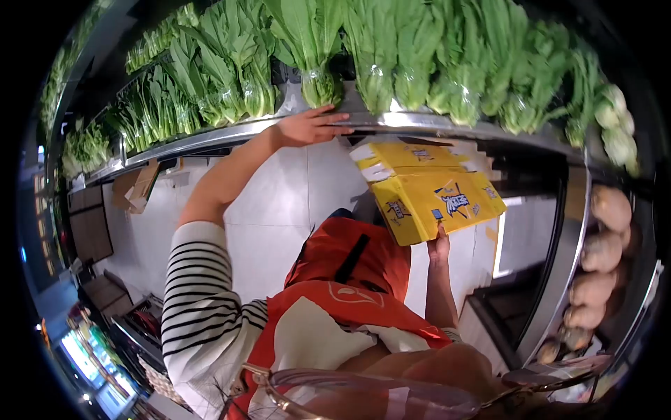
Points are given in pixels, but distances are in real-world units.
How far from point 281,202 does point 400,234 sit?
931 mm

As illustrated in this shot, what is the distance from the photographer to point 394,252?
70.7 centimetres

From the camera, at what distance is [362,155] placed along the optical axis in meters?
0.764

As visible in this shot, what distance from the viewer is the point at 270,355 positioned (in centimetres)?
17.3

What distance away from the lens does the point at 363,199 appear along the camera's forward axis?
4.134 feet

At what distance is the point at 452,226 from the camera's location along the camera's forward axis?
0.611m

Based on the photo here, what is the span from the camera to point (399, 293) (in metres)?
0.603

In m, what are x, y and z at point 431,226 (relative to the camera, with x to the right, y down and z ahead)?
(0.257, 0.045, 0.593)

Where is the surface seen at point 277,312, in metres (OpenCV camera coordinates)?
(-0.077, 0.115, 0.219)

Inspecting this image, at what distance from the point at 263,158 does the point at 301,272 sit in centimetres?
34.3

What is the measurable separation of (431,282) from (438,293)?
0.047 m

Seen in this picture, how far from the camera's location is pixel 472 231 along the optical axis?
1.258 metres

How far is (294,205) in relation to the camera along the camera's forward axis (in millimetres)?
1313

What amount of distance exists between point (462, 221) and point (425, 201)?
0.155m

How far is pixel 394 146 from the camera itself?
83.3 cm

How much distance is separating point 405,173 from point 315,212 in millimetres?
749

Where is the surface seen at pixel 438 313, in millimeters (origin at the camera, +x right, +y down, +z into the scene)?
(223, 241, 429)
